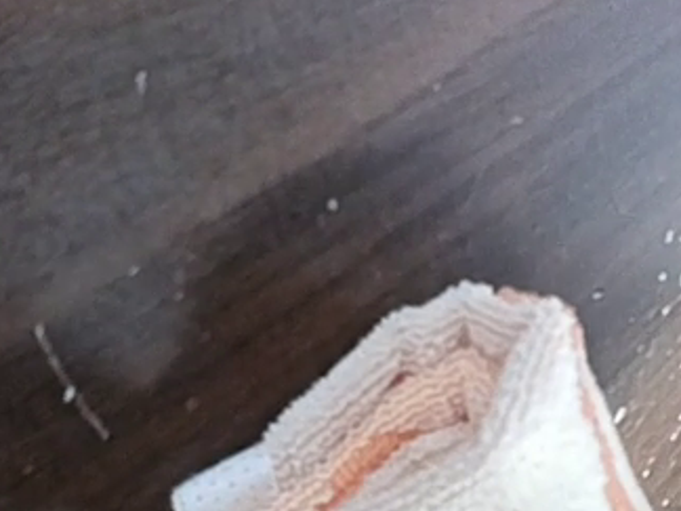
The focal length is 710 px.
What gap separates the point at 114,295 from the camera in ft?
0.288

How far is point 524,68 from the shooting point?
4.89 inches

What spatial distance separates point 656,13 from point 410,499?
0.127 meters

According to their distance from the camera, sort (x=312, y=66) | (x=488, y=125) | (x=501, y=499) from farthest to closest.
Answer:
(x=488, y=125)
(x=312, y=66)
(x=501, y=499)

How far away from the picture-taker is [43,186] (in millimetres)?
81

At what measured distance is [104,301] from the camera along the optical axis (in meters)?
0.087

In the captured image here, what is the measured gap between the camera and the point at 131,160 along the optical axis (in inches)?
3.41

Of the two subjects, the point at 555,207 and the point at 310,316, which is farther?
the point at 555,207

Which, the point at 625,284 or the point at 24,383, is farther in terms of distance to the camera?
the point at 625,284

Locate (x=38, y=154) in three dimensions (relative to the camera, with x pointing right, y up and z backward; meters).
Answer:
(-0.036, 0.012, -0.080)

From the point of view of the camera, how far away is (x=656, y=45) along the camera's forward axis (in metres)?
0.149

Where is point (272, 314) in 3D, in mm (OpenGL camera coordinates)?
(-10, -8, -101)

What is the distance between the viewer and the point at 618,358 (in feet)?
0.510

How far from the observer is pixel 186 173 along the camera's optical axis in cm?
9.1

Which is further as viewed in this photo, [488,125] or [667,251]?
[667,251]

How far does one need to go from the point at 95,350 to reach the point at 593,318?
0.345ft

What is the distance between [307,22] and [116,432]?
6.3 cm

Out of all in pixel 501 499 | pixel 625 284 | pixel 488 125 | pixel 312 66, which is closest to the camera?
pixel 501 499

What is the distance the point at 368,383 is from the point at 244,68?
0.048 meters

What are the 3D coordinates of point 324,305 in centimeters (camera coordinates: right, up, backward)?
(-0.2, -0.8, -10.7)

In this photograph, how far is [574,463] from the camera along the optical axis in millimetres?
82

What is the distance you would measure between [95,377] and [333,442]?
1.34 inches

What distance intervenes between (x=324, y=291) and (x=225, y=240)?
0.018m
